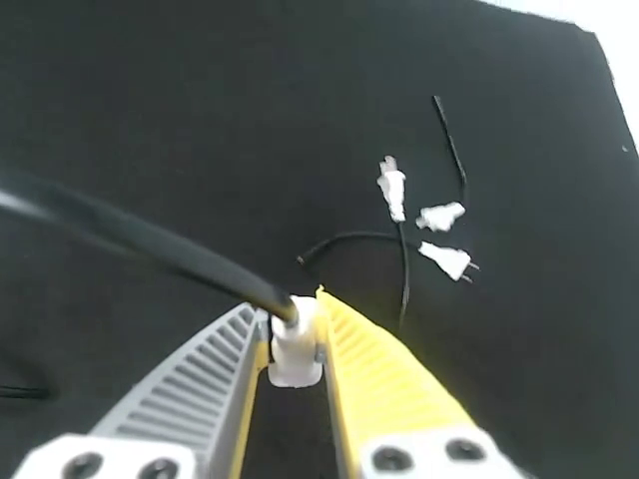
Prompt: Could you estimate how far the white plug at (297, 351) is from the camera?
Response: About 12.1 cm.

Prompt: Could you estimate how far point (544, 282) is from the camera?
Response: About 44.7 cm.

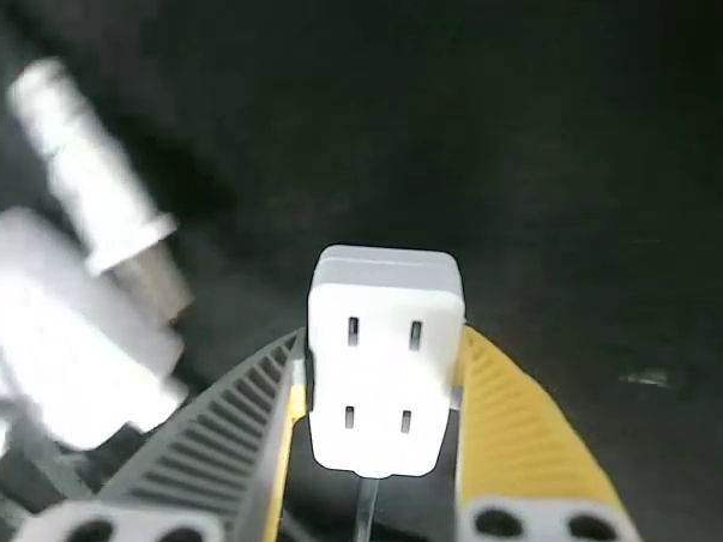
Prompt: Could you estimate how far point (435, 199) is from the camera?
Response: About 12.4 cm.

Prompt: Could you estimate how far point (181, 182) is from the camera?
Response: About 11.9 cm.

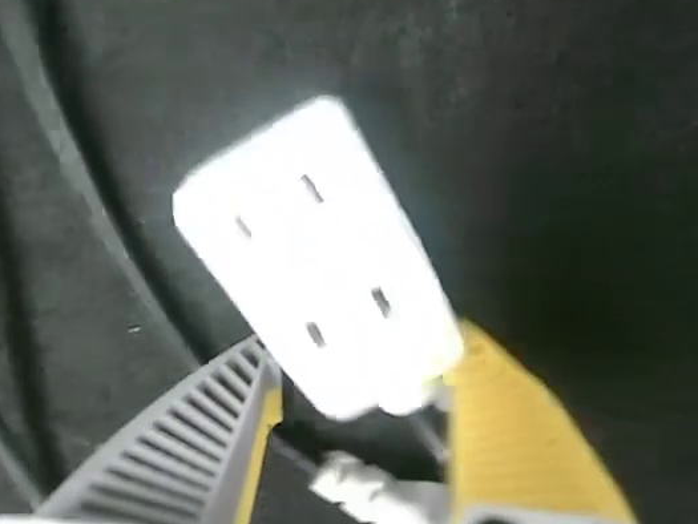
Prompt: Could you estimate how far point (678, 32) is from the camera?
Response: About 9.3 cm.

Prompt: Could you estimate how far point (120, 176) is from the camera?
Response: About 10.1 cm.

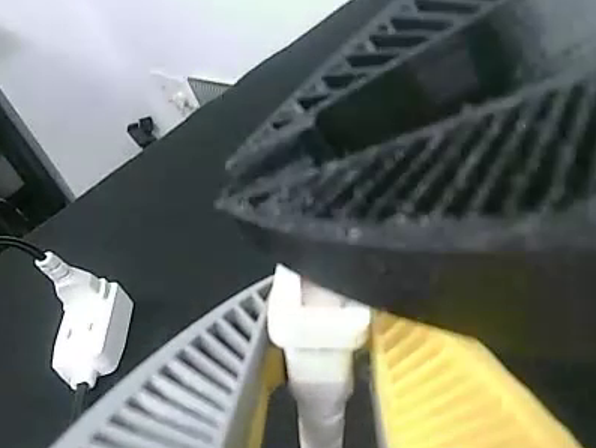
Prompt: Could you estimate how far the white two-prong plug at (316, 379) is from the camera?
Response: About 11.9 cm.

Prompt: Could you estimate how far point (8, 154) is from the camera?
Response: About 165.7 cm.

